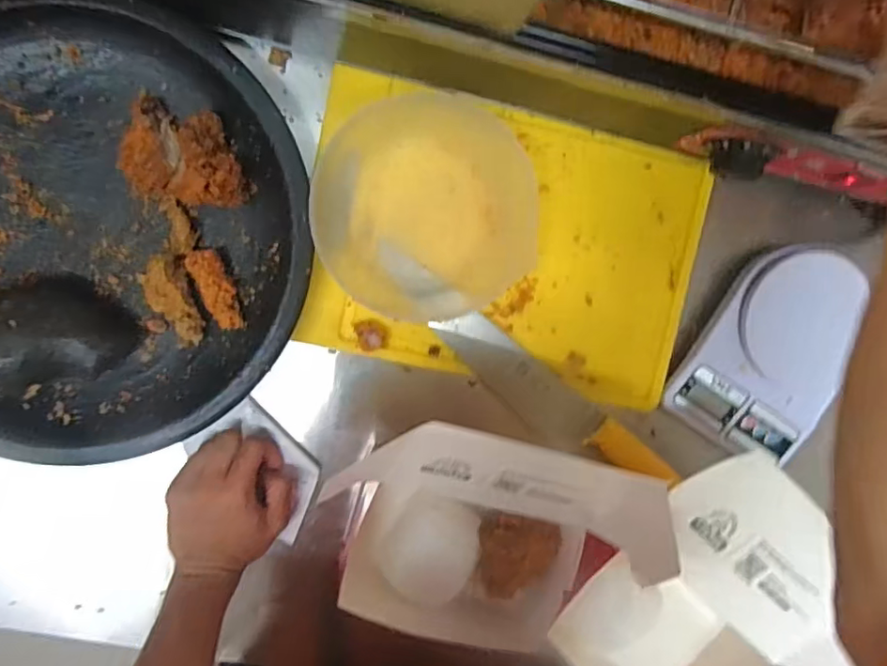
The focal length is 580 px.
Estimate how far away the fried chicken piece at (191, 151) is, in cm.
43.9
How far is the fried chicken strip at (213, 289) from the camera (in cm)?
45.5
